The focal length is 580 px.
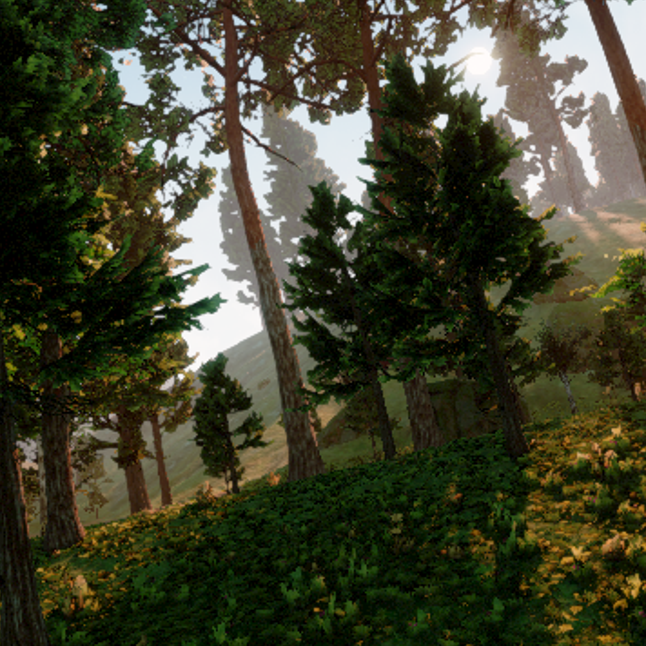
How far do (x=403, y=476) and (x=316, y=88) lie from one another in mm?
38500

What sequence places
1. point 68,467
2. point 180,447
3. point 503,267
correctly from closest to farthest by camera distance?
point 503,267
point 68,467
point 180,447

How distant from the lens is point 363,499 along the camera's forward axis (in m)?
14.6

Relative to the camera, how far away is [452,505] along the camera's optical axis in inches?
500

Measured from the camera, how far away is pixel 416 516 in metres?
12.2

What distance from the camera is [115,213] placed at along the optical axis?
45677mm

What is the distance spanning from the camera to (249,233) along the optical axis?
34747 mm

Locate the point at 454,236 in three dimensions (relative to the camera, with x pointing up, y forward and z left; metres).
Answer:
(2.35, 15.41, -3.65)

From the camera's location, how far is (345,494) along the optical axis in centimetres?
1506

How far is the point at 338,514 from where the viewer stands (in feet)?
45.9

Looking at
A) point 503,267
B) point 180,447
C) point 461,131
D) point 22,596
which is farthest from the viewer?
point 180,447

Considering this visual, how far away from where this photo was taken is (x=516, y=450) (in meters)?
14.1

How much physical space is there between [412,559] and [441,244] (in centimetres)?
1003

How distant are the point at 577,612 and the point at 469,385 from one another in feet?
79.0

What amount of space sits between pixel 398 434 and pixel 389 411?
8.33m

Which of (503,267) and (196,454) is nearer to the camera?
(503,267)

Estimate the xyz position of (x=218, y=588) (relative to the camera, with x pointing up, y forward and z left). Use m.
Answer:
(-5.11, 11.65, 1.89)

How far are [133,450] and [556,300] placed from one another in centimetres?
3768

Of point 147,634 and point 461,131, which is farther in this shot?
point 461,131

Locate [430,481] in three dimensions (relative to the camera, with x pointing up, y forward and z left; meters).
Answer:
(-4.01, 14.40, -2.80)

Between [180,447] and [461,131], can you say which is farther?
[180,447]

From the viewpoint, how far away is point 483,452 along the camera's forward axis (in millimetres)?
15172

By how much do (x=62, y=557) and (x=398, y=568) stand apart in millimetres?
9574
